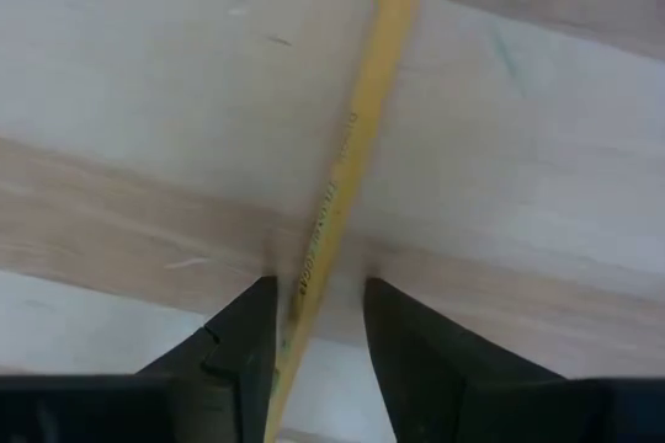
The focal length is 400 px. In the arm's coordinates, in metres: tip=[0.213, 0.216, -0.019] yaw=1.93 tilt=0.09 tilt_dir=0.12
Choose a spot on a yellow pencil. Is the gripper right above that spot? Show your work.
Yellow pencil: at (338, 196)
Where the gripper would land: (322, 293)
Error right in the image ≈ 0.002 m
Error up in the image ≈ 0.029 m
Image right, in the arm's axes = (cos(yaw), sin(yaw)) = (cos(1.93), sin(1.93)) = (-0.352, 0.936)
Image up, in the arm's axes = (-sin(yaw), cos(yaw)) = (-0.936, -0.352)
Move = error right * image right + error up * image up = 0.002 * (-0.352, 0.936) + 0.029 * (-0.936, -0.352) = (-0.028, -0.008) m
Target = tip + move = (0.213, 0.216) + (-0.028, -0.008) = (0.185, 0.208) m
Length of the move = sqrt((-0.028)^2 + (-0.008)^2) = 0.029 m
Lined up (within 0.02 m)? 0.029 >= 0.02, so no
